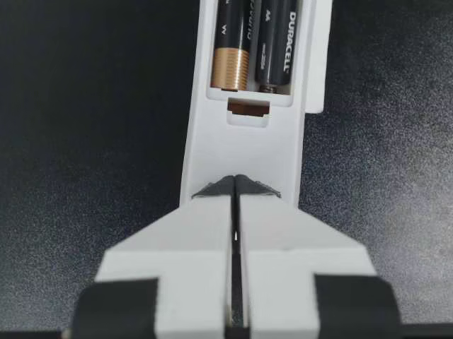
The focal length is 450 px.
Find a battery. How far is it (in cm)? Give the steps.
Location: (235, 13)
Edge pixels: (214, 42), (249, 45)
Size in pixels = sqrt((249 - 214)^2 + (45 - 42)^2) = 35 px
True size: about 1.3 cm
Distance from the camera = focal length * true size / size in pixels = 450 * 1.3 / 35 = 16.7 cm
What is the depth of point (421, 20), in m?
0.188
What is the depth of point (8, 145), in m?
0.189
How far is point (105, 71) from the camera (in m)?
0.187
